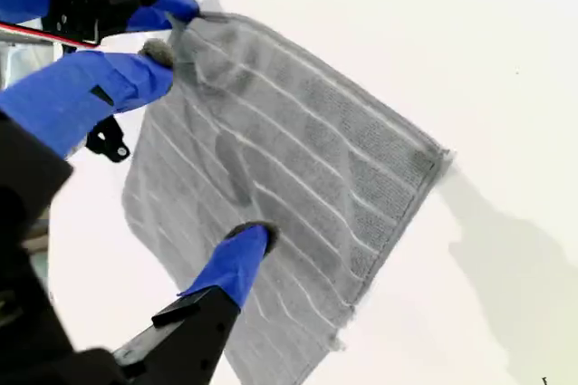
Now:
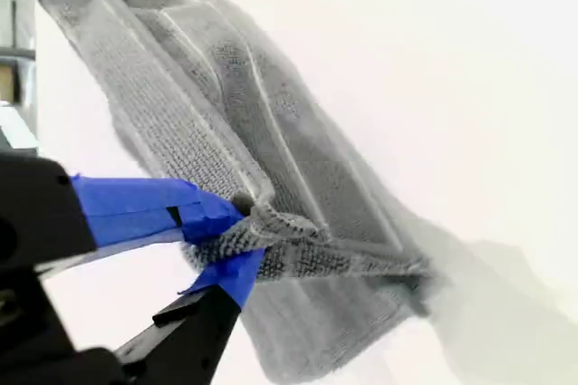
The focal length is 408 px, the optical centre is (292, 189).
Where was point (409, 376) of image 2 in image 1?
[438, 279]
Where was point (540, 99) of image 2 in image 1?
[550, 42]
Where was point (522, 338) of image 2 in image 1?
[532, 235]
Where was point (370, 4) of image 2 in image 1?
out of view
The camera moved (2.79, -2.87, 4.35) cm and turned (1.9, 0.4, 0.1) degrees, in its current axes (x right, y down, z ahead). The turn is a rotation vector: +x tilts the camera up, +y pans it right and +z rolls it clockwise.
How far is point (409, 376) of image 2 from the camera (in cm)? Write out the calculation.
Match in image 1: (438, 279)
Lens distortion: small
Corrected for the turn = (438, 279) rotated by (-1.9, -0.4, -0.1) degrees = (436, 293)
Shift in y = 293 - 376 = -83 px
Pixels from centre = 293 - 189 = 104 px
Depth = (focal length * move down - pixels from centre * move ahead) / shift = (408 * (-2.87) - 104 * 4.35) / (-83) = (-1170.96 - 452.4) / (-83) = -1623.36 / (-83) = 19.6 cm
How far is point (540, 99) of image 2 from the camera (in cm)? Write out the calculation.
Match in image 1: (550, 42)
Lens distortion: small
Corrected for the turn = (550, 42) rotated by (-1.9, -0.4, -0.1) degrees = (543, 57)
Shift in y = 57 - 99 = -42 px
Pixels from centre = 57 - 189 = -132 px
Depth = (focal length * move down - pixels from centre * move ahead) / shift = (408 * (-2.87) - (-132) * 4.35) / (-42) = (-1170.96 - (-574.2)) / (-42) = -596.76 / (-42) = 14.2 cm
